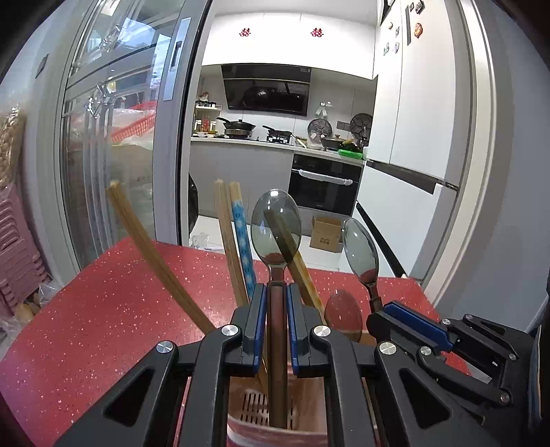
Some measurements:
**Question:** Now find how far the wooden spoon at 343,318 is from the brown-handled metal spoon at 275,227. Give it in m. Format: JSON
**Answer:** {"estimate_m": 0.080}

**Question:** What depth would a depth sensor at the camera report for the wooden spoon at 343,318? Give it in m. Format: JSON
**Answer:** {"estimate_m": 0.136}

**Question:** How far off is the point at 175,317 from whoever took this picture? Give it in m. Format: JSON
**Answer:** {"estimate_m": 0.279}

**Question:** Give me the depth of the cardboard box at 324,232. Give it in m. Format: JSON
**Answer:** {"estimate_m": 1.699}

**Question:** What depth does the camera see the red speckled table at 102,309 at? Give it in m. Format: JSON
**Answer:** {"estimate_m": 0.241}

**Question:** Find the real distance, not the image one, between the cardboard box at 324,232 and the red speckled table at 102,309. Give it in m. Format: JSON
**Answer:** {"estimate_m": 1.610}

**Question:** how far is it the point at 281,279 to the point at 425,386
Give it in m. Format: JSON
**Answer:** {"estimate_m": 0.099}

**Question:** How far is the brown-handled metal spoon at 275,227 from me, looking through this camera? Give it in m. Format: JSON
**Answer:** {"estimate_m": 0.126}

